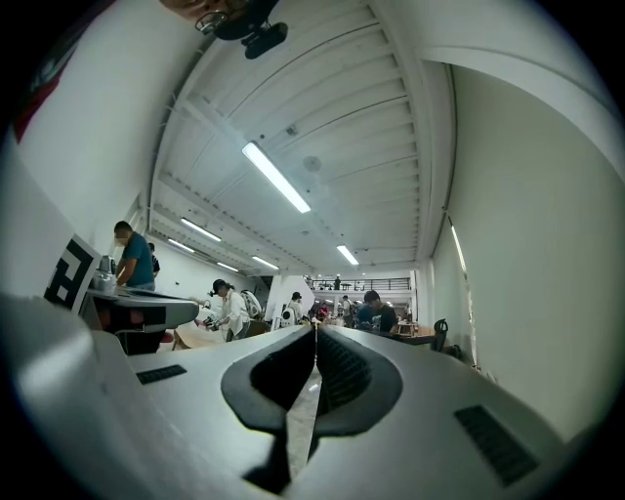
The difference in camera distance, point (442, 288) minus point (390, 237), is -4 ft.
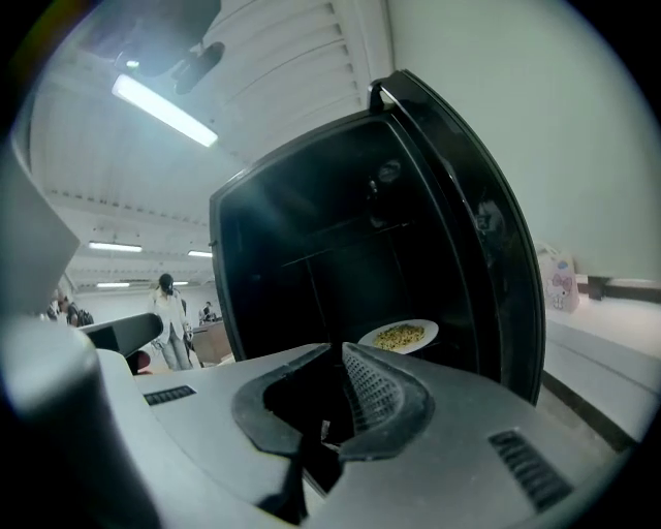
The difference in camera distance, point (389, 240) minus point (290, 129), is -5 ft.
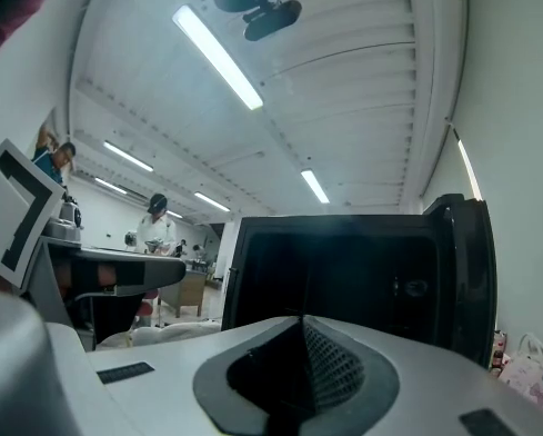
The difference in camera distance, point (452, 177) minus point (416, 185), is -4 ft.
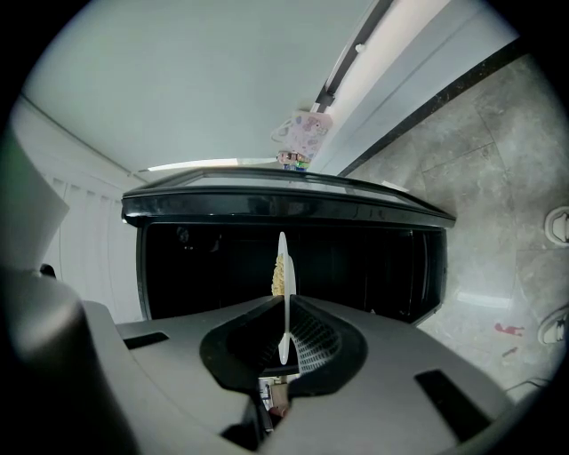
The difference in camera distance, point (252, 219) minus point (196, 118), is -2 ft.
